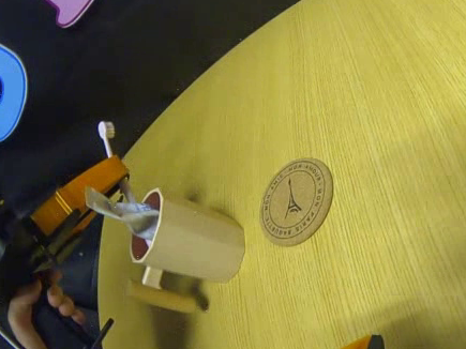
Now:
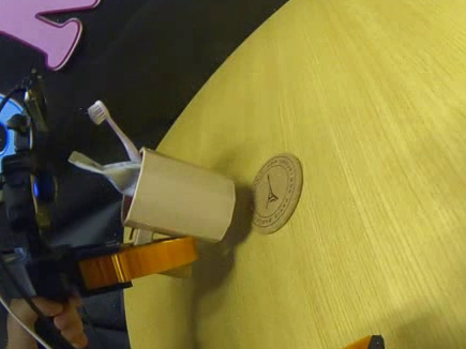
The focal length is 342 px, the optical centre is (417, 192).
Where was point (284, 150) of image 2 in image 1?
[311, 154]
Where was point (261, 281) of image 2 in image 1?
[273, 296]
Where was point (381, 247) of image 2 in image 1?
[428, 283]
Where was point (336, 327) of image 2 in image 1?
out of view
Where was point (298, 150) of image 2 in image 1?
[328, 157]
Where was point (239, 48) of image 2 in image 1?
[260, 31]
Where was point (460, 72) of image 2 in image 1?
out of view
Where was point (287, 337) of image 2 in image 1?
out of view
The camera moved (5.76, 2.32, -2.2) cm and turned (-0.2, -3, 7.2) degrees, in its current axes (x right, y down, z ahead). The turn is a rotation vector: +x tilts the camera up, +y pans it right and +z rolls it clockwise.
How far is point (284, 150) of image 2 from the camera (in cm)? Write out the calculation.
In image 1: (311, 154)
Lens distortion: too large to triangulate
Depth ≈ 38.7 cm
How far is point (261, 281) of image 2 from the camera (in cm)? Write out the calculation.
In image 1: (273, 296)
Lens distortion: too large to triangulate
Depth ≈ 33.0 cm
